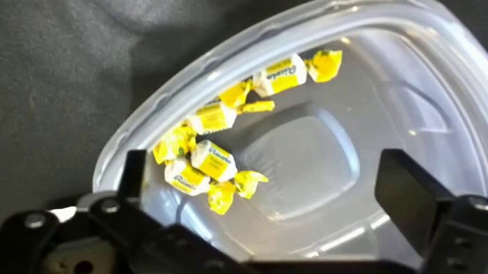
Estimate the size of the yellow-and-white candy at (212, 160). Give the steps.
Real size ≈ 2.6 cm
Edge pixels: (193, 148), (234, 174)
Size in the image = √((234 − 193)² + (174 − 148)²) = 49 px
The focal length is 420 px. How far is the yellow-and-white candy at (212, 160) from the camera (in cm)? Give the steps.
Distance from the camera = focal length × real size / size in the image = 420 × 2.6 / 49 = 22.3 cm
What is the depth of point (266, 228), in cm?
24.6
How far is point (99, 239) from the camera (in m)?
0.111
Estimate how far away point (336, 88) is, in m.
0.211
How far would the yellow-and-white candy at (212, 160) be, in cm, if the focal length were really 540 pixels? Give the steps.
Distance from the camera = focal length × real size / size in the image = 540 × 2.6 / 49 = 28.7 cm
